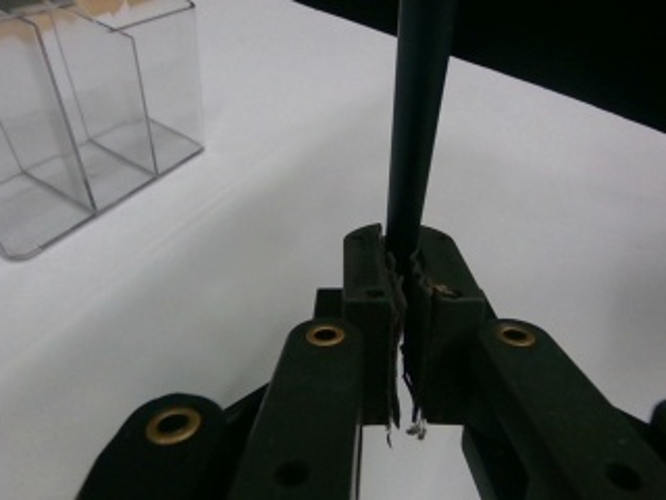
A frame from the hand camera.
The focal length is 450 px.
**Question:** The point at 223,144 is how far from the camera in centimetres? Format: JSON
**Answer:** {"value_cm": 29.9}

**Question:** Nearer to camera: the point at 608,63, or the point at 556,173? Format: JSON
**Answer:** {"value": "point at 556,173"}

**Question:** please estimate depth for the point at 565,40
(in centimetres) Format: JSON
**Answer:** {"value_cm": 63.9}

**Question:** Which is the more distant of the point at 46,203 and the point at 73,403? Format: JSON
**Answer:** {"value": "point at 46,203"}

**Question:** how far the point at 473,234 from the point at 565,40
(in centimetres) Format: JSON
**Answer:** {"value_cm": 53.5}

